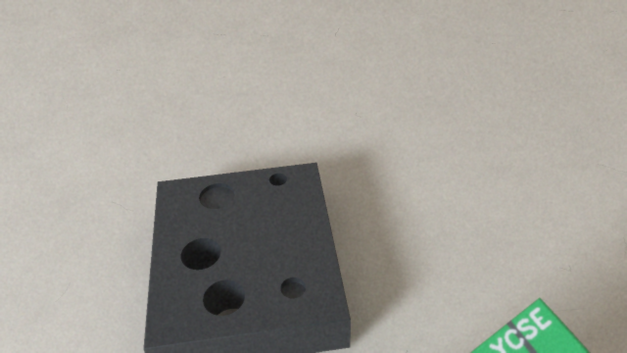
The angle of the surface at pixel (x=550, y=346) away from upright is 56°.
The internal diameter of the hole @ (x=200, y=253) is 0.8 inches.
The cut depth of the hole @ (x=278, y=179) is 0.3 inches.
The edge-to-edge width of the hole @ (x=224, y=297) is 0.8 inches.
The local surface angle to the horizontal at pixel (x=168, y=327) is 0°.
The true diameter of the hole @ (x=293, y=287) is 0.5 inches.
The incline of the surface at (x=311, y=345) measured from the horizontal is 90°.
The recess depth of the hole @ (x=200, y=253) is 0.7 inches.
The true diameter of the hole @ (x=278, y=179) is 0.4 inches.
